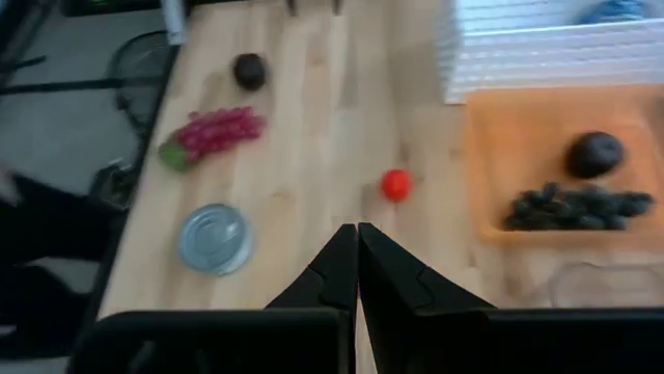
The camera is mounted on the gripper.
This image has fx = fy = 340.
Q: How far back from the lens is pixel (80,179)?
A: 155.1 cm
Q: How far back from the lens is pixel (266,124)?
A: 51.0 cm
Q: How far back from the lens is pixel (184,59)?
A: 59.6 cm
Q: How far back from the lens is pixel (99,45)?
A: 200.7 cm
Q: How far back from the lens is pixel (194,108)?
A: 54.0 cm
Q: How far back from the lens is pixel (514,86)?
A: 44.9 cm
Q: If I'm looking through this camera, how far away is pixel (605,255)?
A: 37.3 cm
